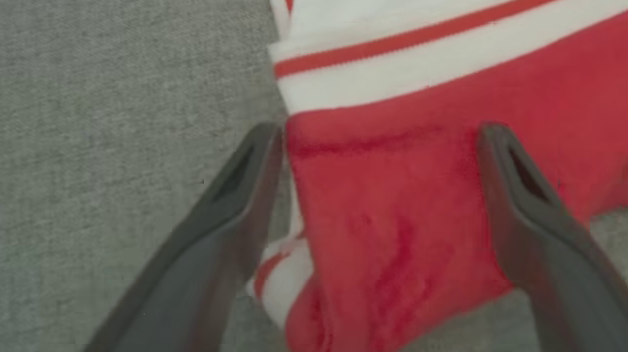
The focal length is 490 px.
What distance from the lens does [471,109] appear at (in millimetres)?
107

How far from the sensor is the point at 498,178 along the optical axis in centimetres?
8.7

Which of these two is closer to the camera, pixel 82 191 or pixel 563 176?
pixel 563 176

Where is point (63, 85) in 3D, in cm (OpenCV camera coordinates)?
(-6.7, -2.5, 13.5)

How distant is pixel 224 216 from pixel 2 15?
113 millimetres

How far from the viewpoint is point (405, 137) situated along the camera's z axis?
0.356ft

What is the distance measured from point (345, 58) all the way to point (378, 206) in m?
0.036

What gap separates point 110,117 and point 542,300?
4.29 inches

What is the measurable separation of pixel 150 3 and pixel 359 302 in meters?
0.101

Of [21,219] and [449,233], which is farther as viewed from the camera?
[21,219]

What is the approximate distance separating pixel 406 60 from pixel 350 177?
0.100ft

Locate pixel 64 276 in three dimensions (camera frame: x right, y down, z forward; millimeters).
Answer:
(-56, 23, 121)

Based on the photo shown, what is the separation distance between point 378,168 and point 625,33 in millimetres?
68

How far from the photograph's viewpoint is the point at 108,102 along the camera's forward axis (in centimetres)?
13.2

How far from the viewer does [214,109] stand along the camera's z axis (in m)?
0.127

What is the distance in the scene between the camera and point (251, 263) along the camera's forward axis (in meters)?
0.089

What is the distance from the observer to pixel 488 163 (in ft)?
0.310

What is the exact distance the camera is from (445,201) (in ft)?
0.348

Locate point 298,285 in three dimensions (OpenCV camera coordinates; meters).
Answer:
(-0.003, 0.022, 0.103)

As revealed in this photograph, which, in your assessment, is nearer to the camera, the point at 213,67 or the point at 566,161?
the point at 566,161

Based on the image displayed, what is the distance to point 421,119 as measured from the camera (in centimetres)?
10.8
